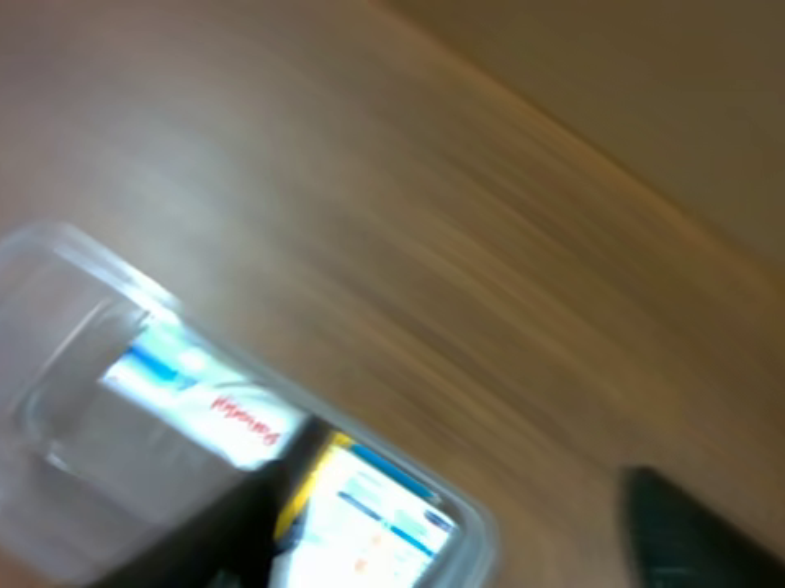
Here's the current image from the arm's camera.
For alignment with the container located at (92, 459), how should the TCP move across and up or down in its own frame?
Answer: It's 0.249 m left and 0.173 m down in the gripper's frame.
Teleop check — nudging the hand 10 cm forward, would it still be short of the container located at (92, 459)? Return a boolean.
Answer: true
